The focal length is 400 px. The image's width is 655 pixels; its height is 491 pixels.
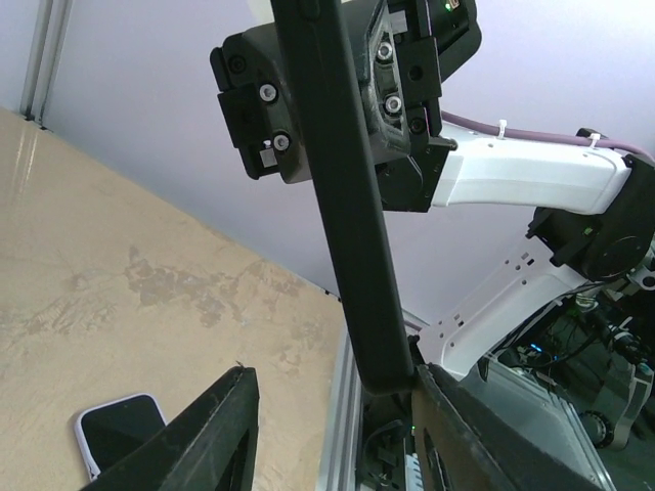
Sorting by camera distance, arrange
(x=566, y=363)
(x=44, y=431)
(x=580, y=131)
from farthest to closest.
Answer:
(x=566, y=363) → (x=580, y=131) → (x=44, y=431)

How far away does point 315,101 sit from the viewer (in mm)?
73

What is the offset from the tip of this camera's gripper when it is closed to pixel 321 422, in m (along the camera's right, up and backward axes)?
(-0.011, -0.199, -0.430)

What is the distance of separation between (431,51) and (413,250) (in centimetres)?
64.2

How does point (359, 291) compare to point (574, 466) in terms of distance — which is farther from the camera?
point (574, 466)

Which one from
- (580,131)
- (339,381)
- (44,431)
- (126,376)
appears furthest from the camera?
(339,381)

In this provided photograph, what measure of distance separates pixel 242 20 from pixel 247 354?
0.522 metres

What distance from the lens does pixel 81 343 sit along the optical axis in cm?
43.3

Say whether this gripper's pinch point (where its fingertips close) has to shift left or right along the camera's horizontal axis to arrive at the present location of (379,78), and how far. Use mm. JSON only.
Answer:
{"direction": "right", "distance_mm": 19}

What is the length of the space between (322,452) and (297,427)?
44 millimetres

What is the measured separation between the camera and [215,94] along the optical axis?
69.9cm

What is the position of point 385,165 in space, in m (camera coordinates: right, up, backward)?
(0.038, 0.055, -0.269)

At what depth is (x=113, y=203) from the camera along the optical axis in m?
0.641

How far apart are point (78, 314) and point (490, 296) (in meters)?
0.473

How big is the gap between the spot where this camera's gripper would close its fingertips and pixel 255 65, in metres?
0.127

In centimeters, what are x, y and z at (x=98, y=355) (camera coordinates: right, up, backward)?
(-25.2, -11.9, -43.4)

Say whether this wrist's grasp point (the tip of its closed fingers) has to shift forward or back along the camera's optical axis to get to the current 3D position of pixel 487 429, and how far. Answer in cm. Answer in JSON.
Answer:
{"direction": "back", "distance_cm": 3.3}

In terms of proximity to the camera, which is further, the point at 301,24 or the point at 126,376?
the point at 126,376

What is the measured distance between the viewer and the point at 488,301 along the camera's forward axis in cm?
44.9

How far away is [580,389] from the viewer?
281.6 cm

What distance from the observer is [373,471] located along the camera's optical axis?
1.633ft

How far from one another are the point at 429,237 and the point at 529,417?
1.394 feet

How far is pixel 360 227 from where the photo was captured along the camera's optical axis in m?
0.079

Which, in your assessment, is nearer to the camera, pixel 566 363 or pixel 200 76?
pixel 200 76

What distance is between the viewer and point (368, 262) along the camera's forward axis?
0.267 ft

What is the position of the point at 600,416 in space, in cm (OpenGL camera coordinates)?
(111.2, -69.7, -162.0)
